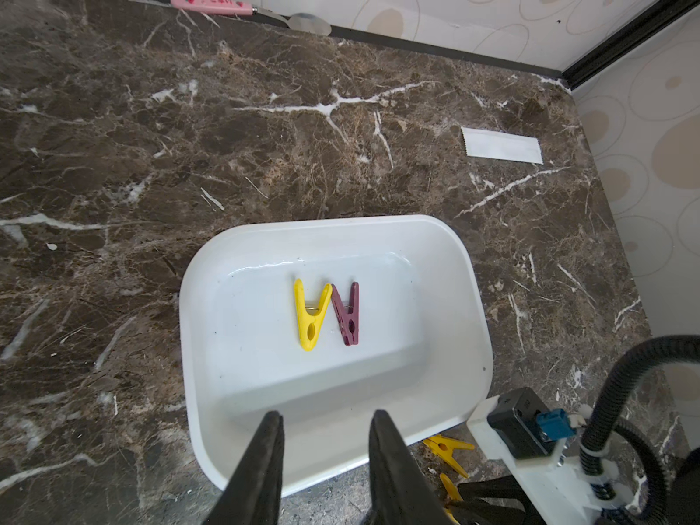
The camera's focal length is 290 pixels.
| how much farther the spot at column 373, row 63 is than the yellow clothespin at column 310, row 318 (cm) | 11.6 |
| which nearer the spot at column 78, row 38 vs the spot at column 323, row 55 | spot at column 78, row 38 |
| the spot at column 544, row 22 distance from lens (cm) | 48.4 |
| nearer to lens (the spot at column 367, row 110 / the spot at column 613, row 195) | spot at column 367, row 110 |
